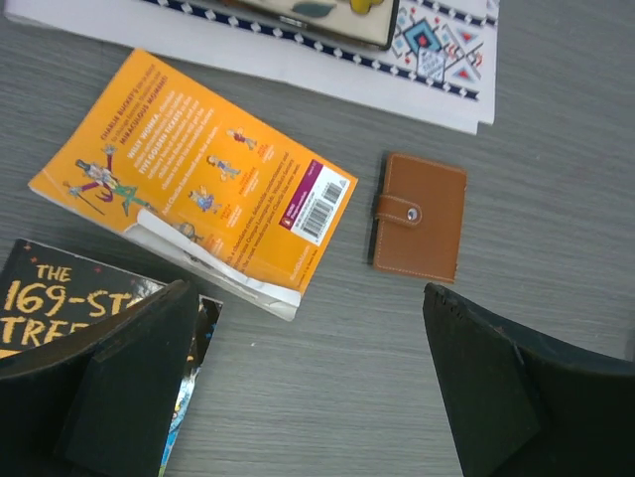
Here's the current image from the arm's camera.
1. Held up as a printed transparency and seen from its printed side, which side of the book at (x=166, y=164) would the brown wallet be on, right or left?
Right.
2. Should I advise someone starting from the book to search to the left in the image for the brown wallet?
No.
